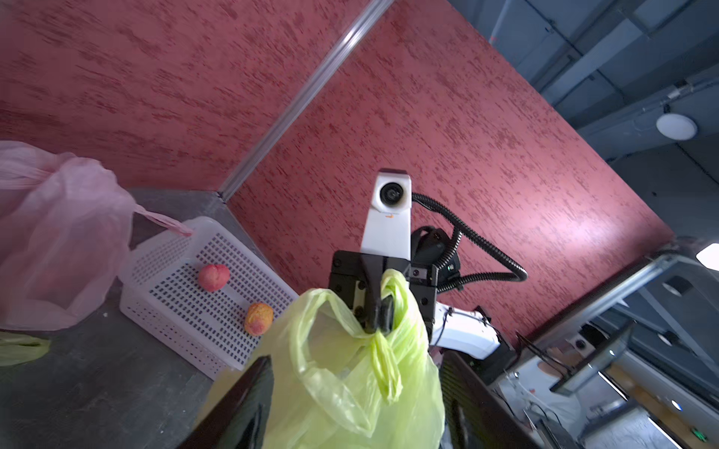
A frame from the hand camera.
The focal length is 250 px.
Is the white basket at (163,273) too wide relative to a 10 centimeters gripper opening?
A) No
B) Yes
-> B
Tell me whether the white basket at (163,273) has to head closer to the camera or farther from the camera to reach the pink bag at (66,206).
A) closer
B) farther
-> A
